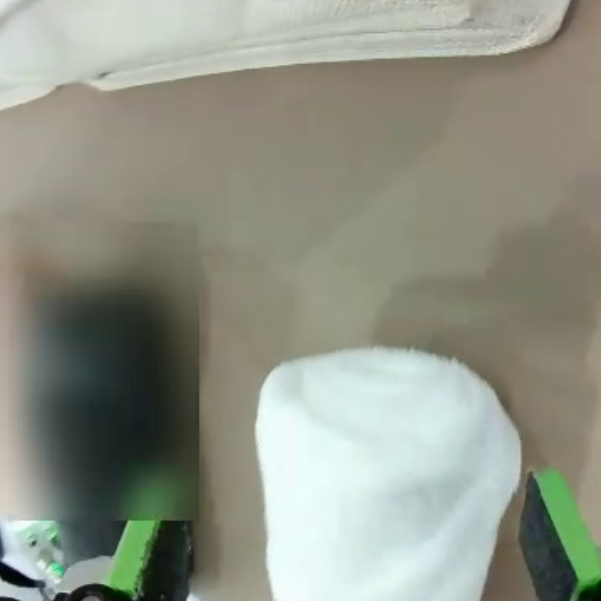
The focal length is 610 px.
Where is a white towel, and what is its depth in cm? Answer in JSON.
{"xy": [389, 451], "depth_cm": 16.2}
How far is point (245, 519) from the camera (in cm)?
31.4
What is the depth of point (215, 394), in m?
0.31
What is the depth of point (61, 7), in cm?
14.8
